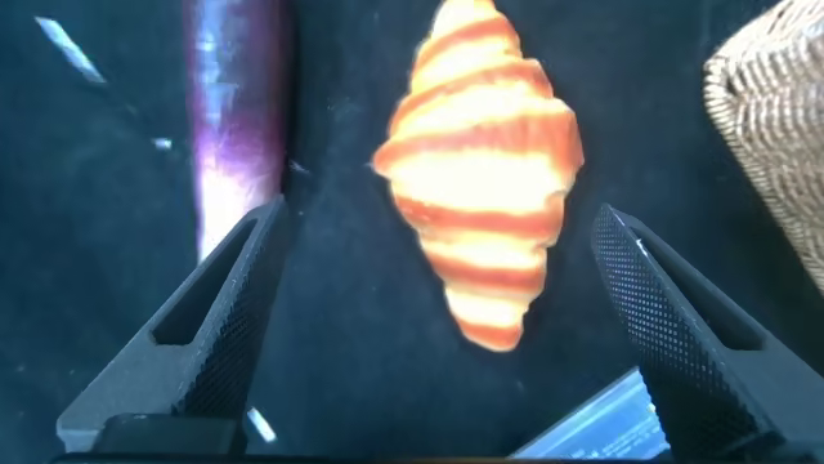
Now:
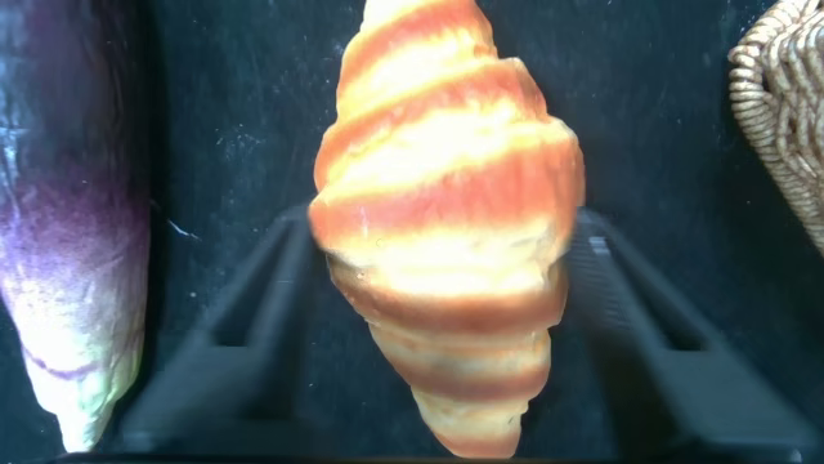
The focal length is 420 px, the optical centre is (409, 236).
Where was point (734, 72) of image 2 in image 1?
[706, 79]
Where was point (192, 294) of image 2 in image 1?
[300, 213]
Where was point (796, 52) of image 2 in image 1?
[745, 63]
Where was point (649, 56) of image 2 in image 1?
[640, 64]
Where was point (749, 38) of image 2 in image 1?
[718, 54]
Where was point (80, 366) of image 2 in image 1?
hidden
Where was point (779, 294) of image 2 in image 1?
[743, 253]
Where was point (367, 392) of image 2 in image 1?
[415, 297]
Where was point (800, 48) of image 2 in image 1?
[747, 60]
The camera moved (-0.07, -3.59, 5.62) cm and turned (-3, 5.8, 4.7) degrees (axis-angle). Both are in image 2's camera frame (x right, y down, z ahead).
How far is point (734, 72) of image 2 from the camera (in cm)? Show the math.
In image 1: (706, 79)
Lens distortion: small
Corrected for the turn = (706, 79) rotated by (3, -5.8, -4.7) degrees = (638, 43)
Disparity in x = 638 − 734 = -96 px
Pixels from centre = 638 − 409 = 229 px
Depth = (focal length × move right − pixels from centre × move ahead) / disparity = (420 × (-0.07) − 229 × 5.62) / (-96) = (-29.4 − 1286.98) / (-96) = -1316.38 / (-96) = 13.7 cm
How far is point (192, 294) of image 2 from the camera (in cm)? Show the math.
In image 1: (300, 213)
Lens distortion: small
Corrected for the turn = (300, 213) rotated by (3, -5.8, -4.7) degrees = (250, 201)
Disparity in y = 201 − 294 = -93 px
Pixels from centre = 201 − 236 = -35 px
Depth = (focal length × move down − pixels from centre × move ahead) / disparity = (420 × (-3.59) − (-35) × 5.62) / (-93) = (-1507.8 − (-196.7)) / (-93) = -1311.1 / (-93) = 14.1 cm
